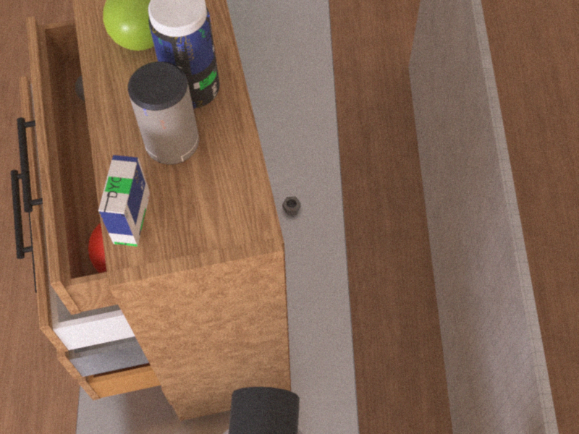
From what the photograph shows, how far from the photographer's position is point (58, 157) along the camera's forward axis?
1064 millimetres

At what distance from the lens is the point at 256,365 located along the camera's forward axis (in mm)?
1304

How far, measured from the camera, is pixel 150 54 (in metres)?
1.09

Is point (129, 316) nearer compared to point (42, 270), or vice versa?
point (129, 316)

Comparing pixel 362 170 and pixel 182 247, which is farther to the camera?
pixel 362 170

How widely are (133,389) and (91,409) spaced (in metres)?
0.18

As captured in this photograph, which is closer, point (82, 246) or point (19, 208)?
point (82, 246)

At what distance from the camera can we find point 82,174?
1.14 m

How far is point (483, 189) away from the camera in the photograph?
5.541 feet

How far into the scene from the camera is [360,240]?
2.37m

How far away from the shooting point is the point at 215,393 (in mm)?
1389

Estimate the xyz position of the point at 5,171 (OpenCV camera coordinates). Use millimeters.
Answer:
(-846, -137, 2488)

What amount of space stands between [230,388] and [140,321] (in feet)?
1.24

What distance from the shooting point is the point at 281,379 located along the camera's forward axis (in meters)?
1.40

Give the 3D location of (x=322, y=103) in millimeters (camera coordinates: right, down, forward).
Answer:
(71, -244, 1799)

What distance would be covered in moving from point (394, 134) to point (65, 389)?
1193 millimetres

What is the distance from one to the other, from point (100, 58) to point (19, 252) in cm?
29.7

